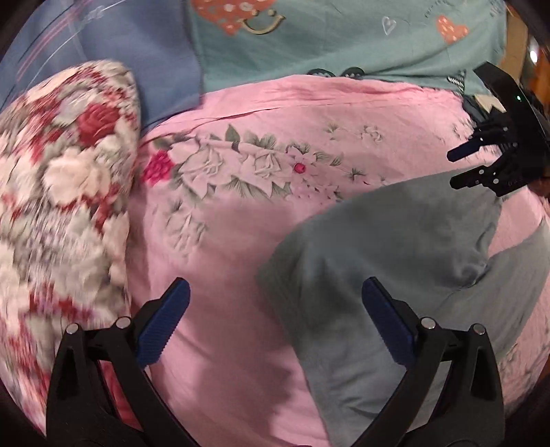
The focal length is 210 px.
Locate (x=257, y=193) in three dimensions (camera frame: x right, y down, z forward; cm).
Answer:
(-2.0, -2.9, 24.1)

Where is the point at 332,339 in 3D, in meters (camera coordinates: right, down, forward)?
(0.047, 0.099, 0.149)

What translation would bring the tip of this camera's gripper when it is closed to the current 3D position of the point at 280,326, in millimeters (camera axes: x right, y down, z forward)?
(5, 62, 42)

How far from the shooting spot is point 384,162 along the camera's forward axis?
26.9 centimetres

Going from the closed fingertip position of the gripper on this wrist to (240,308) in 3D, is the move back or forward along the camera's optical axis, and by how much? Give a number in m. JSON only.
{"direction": "forward", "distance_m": 0.051}

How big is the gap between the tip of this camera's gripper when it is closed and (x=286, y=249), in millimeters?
60

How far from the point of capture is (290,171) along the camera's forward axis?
0.253 m

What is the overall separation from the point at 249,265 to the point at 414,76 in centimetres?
62.0

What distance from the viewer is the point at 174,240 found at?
216 millimetres

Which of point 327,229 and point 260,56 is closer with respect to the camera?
point 327,229

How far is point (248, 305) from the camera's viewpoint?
18.2 cm

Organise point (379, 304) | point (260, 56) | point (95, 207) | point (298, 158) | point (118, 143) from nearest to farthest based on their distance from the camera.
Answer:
point (379, 304), point (95, 207), point (118, 143), point (298, 158), point (260, 56)

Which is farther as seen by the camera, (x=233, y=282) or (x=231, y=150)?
(x=231, y=150)

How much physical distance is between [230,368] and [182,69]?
41.0 cm

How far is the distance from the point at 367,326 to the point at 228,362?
0.126 m

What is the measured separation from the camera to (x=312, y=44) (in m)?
0.312

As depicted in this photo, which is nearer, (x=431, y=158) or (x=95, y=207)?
(x=95, y=207)

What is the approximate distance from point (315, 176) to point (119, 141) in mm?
245

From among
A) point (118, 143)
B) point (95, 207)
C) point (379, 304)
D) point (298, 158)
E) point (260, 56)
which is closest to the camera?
point (379, 304)

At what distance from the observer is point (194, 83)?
0.899ft

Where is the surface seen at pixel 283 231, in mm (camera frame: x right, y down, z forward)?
(8, 13, 219)

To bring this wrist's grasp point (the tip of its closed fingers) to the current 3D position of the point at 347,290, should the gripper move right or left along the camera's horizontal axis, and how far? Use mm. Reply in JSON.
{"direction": "right", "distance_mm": 64}

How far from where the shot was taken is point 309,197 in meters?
0.239

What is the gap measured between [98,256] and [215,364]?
14.0 cm

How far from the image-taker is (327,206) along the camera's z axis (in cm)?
23.5

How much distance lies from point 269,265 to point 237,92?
0.289 metres

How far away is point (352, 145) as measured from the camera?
28.3 centimetres
